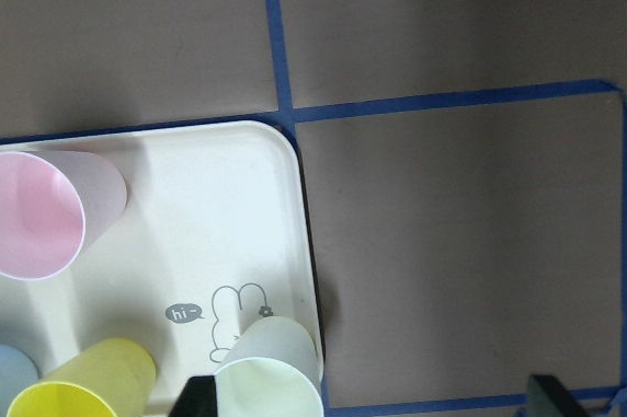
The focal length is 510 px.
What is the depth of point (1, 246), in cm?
30.7
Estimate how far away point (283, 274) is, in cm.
38.4
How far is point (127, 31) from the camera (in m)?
0.349
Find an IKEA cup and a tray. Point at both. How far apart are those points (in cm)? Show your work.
IKEA cup: pixel (50, 200), depth ≈ 34.9 cm
Tray: pixel (204, 256), depth ≈ 38.2 cm
Gap in the image plane ≈ 10.6 cm
Depth gap = 38.2 − 34.9 = 3.3 cm
Total distance = √(gap in the image plane² + depth gap²) = √(10.6² + 3.3²) = 11.1 cm
